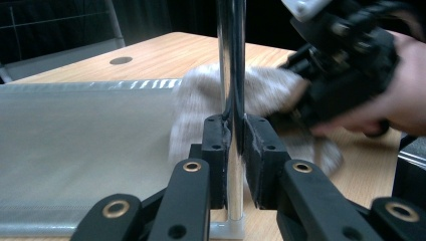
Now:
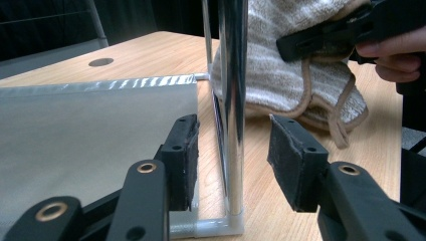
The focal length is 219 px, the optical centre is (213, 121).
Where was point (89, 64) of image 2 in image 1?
[110, 62]
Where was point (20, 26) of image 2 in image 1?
[45, 27]
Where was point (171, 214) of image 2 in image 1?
hidden
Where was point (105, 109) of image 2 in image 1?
[126, 103]
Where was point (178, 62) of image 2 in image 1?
[192, 62]
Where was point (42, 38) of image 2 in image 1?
[64, 38]
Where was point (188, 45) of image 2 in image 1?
[202, 46]
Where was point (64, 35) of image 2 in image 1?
[84, 35]
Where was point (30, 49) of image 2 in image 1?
[53, 48]
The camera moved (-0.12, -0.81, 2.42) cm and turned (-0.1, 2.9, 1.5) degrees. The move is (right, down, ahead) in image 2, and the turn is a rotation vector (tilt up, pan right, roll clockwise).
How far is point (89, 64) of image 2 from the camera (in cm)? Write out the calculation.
Match in image 1: (110, 62)
Lens distortion: small
Without the rotation = (110, 62) rotated by (0.1, -2.9, -1.5) degrees = (94, 63)
Disparity in x = 94 - 89 = 5 px, too small to triangulate
Depth ~ 44.9 cm
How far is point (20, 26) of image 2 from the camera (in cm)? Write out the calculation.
Match in image 1: (45, 27)
Lens distortion: small
Without the rotation = (45, 27) rotated by (0.1, -2.9, -1.5) degrees = (24, 27)
Disparity in x = 24 - 20 = 4 px, too small to triangulate
Depth ~ 141.5 cm
